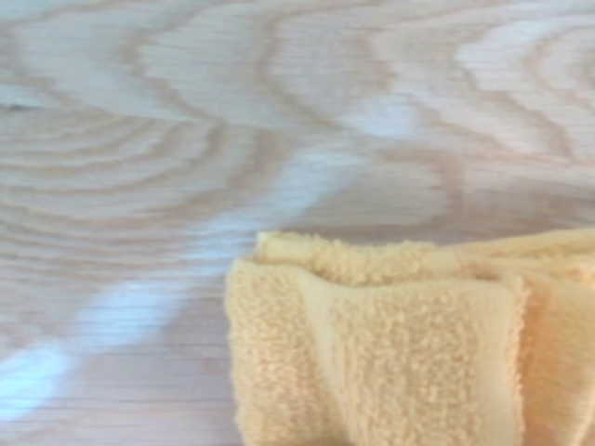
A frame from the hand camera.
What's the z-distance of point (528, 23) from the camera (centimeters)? 17.6
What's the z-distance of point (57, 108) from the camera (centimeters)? 16.5
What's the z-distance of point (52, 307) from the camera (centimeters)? 15.9
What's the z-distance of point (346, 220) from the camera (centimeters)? 16.6
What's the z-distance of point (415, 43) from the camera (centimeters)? 17.3
